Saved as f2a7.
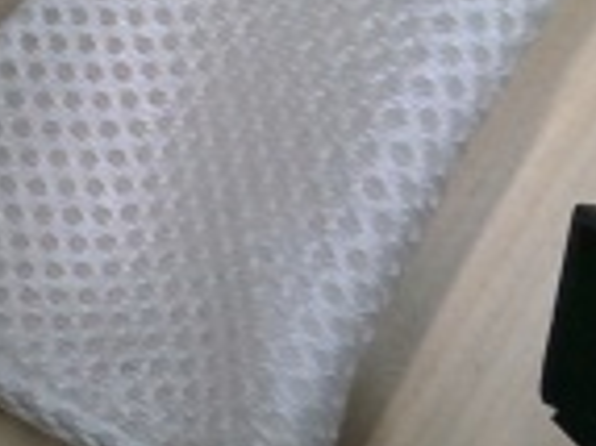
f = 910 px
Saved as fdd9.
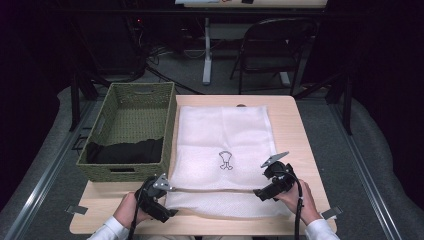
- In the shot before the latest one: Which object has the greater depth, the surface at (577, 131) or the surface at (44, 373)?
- the surface at (577, 131)
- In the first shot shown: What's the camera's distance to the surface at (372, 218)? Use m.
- 0.123 meters
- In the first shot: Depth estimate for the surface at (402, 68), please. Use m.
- 0.130 meters
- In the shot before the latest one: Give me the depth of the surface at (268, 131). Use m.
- 0.130 meters
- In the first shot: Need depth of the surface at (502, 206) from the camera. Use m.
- 0.144 meters
